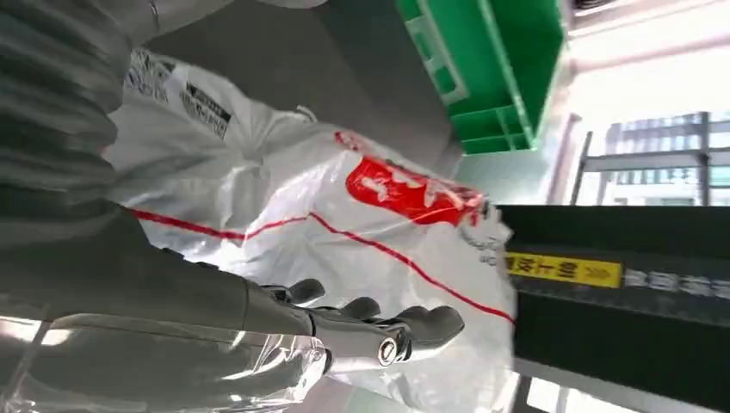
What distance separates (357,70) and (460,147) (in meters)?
0.255

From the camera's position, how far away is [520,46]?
0.660 metres

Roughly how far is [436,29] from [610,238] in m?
0.311

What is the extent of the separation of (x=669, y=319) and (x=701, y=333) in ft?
0.053

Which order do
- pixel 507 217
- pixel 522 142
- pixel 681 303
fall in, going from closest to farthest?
pixel 681 303 < pixel 507 217 < pixel 522 142

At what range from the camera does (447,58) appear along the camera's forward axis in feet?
1.581

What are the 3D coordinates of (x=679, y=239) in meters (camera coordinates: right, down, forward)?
(0.228, 0.022, 0.268)

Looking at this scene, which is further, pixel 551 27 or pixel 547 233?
pixel 551 27

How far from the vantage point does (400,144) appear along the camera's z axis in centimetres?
44.1

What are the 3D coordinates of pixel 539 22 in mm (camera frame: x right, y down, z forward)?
(298, -321, 634)

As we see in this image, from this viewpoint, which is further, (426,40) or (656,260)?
(426,40)

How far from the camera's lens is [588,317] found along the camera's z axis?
26.9 centimetres

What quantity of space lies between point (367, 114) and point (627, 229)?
0.833ft

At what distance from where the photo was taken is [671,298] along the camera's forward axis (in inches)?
9.77

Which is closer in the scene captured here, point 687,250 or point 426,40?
point 687,250

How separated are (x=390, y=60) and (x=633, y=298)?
32.0 cm

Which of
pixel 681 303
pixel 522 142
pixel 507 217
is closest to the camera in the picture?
pixel 681 303

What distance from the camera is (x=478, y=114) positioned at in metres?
0.521

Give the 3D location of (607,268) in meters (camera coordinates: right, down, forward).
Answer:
(0.185, 0.045, 0.282)

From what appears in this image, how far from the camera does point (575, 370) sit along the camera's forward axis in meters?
0.252

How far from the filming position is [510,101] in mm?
487

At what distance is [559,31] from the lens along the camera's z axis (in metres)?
0.629

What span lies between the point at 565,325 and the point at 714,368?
0.263ft
